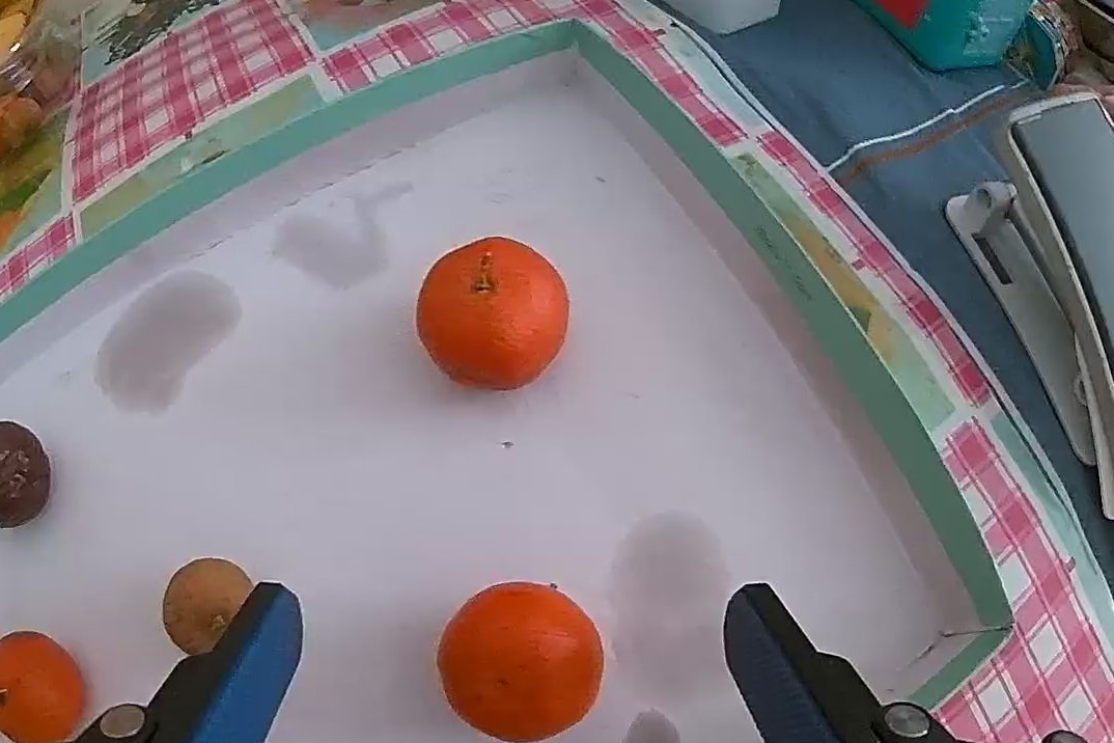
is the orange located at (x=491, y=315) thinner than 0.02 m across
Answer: Nope
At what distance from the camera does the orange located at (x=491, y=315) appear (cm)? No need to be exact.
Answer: 15 cm
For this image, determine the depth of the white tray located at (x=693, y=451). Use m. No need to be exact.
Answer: 0.16 m
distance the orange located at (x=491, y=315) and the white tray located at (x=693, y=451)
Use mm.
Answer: 64 mm
